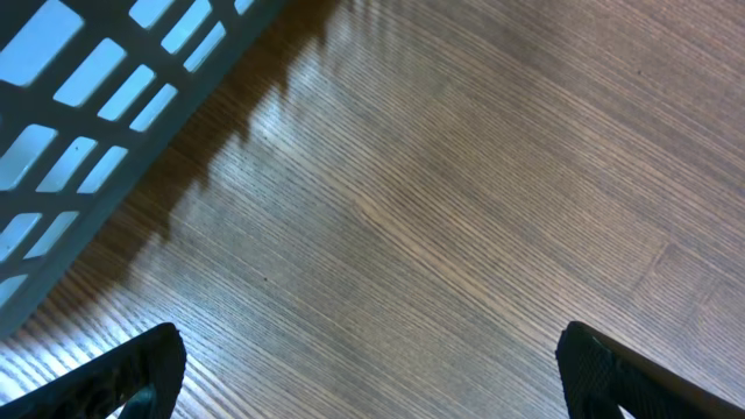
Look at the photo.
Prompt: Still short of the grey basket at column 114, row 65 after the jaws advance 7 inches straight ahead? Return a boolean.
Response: false

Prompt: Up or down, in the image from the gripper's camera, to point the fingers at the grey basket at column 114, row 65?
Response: Head up to aim at the grey basket at column 114, row 65.

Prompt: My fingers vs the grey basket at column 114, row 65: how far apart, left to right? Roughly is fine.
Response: Estimate: 4 inches left.

